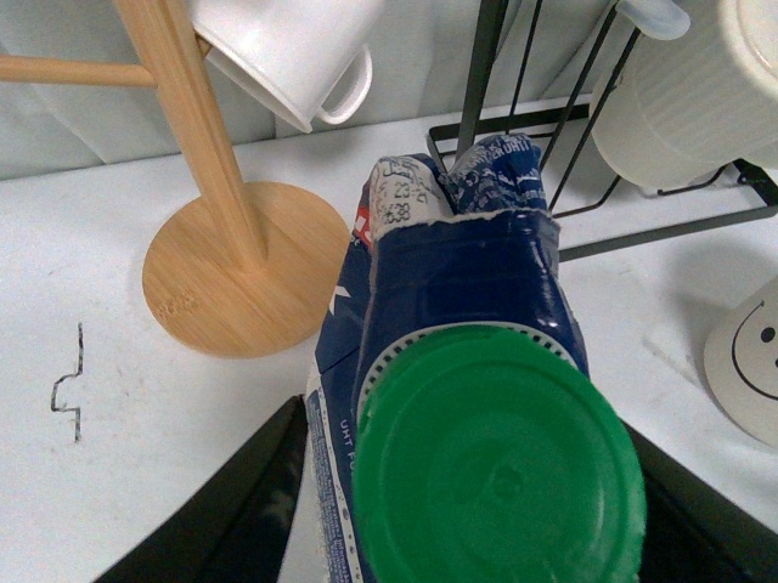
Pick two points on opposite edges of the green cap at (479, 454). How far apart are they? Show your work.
True size ≈ 3.2 cm
Edges: (356, 454), (635, 454)
Size in the image = 635 - 356 = 279 px
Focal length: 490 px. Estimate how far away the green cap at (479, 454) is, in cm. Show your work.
Depth = focal length * true size / size in the image = 490 * 3.2 / 279 = 5.6 cm
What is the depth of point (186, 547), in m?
0.062
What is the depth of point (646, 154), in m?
0.238
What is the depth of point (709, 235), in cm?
33.0
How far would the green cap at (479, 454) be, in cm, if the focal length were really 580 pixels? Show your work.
Depth = focal length * true size / size in the image = 580 * 3.2 / 279 = 6.7 cm
